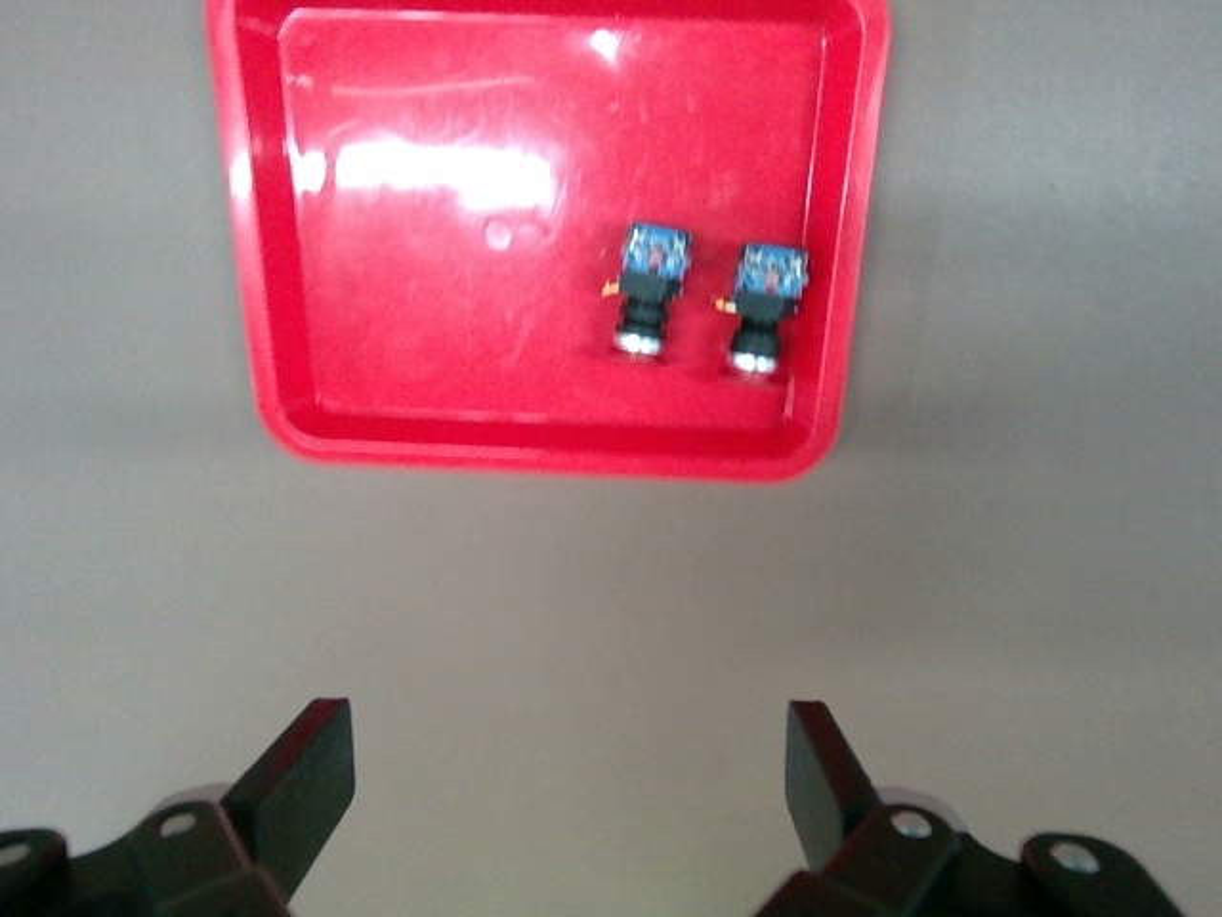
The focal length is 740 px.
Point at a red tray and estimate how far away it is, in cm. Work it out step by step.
Pixel: (443, 163)
Opposite edges: (237, 239), (862, 239)
Size in pixels = 862 - 237 = 625 px
Actual size ≈ 33.3 cm
Depth = focal length × actual size / size in pixels = 740 × 33.3 / 625 = 39.4 cm
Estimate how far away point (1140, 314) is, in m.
0.419
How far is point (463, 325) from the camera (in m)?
0.432
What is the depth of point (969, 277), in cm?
41.6
